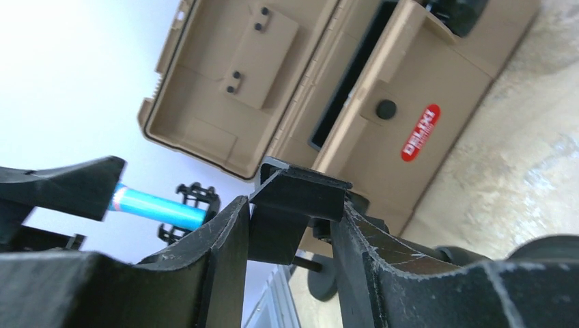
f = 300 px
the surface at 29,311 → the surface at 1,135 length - 75.9cm.
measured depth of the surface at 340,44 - 51.0cm.
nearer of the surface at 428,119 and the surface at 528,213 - The surface at 528,213.
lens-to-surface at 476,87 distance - 37.4cm.
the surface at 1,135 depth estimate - 56.4cm.
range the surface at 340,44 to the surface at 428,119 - 22.5cm.
